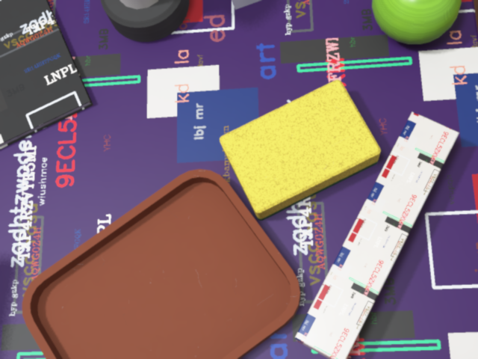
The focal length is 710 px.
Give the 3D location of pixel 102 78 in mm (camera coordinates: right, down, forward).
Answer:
(-124, -92, 646)

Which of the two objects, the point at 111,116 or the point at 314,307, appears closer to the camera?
the point at 314,307

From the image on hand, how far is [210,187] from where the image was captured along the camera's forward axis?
602 millimetres

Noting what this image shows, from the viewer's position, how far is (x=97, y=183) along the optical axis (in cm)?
61.8

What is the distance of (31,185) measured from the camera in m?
0.624

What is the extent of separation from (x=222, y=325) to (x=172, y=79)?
8.76 inches

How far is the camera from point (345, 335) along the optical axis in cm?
52.4

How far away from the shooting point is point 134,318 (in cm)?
57.9

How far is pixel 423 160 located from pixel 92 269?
28.5 centimetres

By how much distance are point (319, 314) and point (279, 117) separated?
0.163 meters

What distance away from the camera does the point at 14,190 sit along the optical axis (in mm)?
624

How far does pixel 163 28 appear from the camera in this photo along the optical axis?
631mm

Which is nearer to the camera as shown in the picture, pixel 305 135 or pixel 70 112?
pixel 305 135

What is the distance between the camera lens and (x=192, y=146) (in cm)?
61.8

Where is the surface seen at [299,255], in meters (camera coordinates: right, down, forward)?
(0.049, 0.062, 0.581)

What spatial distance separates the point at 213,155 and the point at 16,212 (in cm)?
18.0

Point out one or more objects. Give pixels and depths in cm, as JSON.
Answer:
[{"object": "sponge", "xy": [300, 149], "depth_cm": 57.4}]
